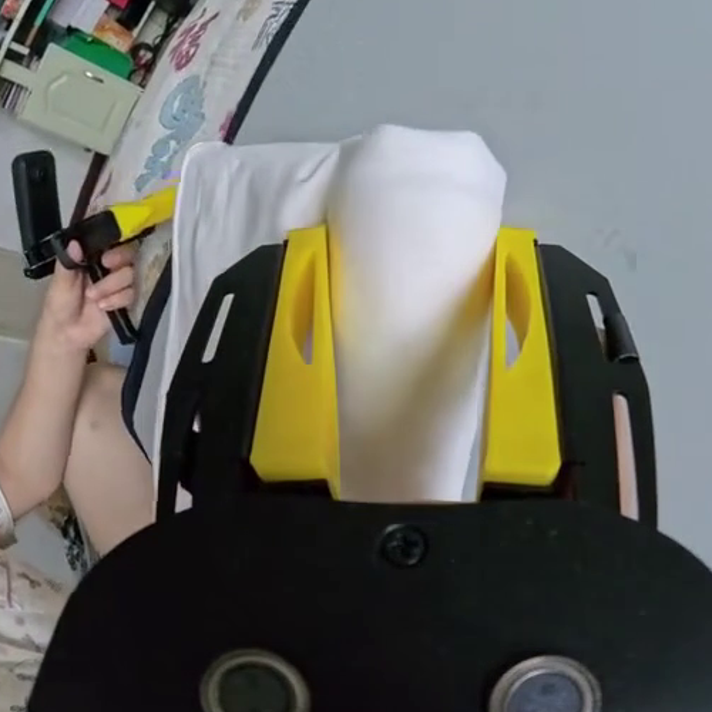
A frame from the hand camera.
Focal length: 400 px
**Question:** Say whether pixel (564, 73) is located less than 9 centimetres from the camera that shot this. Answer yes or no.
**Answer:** No

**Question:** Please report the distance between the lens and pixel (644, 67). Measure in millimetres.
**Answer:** 110 millimetres

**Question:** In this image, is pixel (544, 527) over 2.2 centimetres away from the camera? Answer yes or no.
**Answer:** Yes

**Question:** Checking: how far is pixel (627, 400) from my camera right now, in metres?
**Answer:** 0.068 metres

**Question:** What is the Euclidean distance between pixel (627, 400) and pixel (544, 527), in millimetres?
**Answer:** 34 millimetres

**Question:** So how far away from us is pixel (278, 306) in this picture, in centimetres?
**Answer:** 9.3 centimetres

